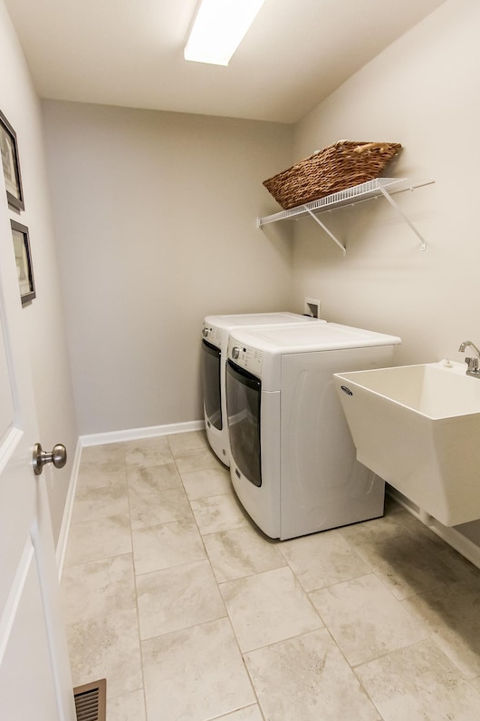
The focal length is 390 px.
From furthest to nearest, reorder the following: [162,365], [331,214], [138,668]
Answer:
[162,365]
[331,214]
[138,668]

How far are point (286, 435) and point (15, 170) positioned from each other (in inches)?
62.1

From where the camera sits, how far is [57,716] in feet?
2.90

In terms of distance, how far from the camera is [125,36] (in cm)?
182

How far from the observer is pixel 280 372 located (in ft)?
5.56

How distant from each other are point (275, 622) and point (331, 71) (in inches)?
107

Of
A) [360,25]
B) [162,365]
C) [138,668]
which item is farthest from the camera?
[162,365]

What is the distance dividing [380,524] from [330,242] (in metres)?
1.75

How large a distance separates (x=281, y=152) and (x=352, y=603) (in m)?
2.93

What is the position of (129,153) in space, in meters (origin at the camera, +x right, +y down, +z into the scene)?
(-0.75, -1.42, 2.67)

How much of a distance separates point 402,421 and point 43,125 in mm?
2712

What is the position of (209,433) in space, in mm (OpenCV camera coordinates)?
(-213, 520, 2825)

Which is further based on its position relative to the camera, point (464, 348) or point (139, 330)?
point (139, 330)

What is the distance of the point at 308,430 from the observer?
1813mm

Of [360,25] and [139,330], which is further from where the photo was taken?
[139,330]

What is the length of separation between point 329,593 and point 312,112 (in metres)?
2.89

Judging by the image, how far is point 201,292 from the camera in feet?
9.85

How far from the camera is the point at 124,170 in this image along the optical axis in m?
2.68

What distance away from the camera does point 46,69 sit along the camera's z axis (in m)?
2.10

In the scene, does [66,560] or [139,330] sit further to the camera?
[139,330]

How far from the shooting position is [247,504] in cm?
208

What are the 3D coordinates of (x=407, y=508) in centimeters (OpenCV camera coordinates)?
(92, 81, 216)

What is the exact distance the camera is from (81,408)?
115 inches
